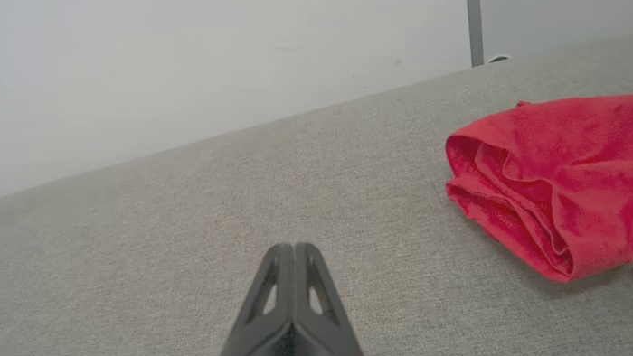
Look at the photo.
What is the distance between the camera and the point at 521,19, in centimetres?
67.8 centimetres from the camera.
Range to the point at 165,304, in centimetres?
That's 27.2 centimetres.
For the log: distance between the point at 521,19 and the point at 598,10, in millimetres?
Around 108 millimetres, point to point.
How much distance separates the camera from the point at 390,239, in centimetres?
26.9 centimetres, roughly.
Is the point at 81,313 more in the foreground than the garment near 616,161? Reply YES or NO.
NO.
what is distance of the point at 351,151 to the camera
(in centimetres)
Somewhere near 36.6 centimetres.
